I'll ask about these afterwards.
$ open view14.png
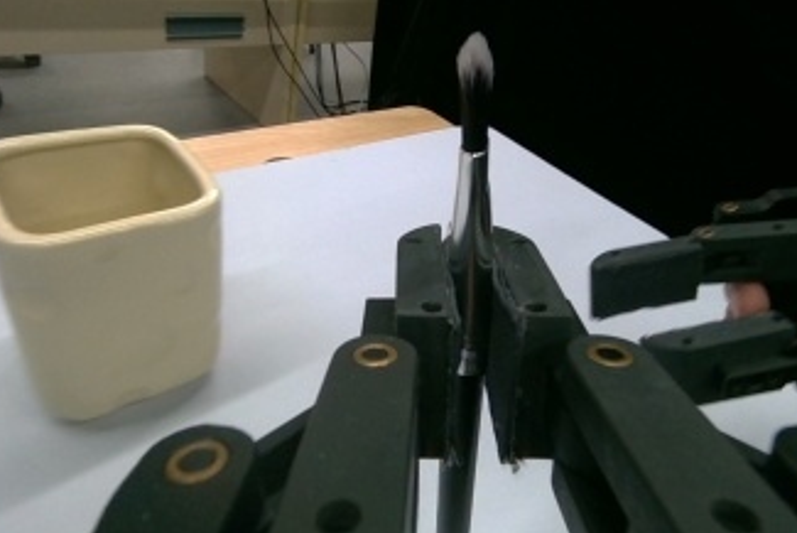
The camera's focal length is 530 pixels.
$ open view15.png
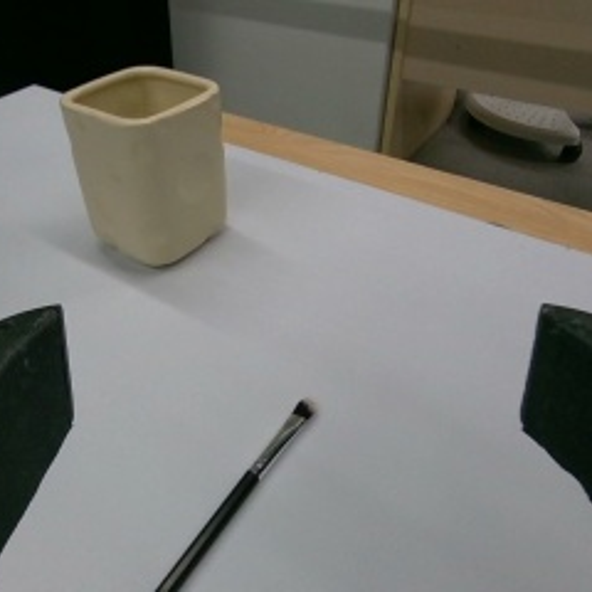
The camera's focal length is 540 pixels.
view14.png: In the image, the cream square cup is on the left.
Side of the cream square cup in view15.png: left.
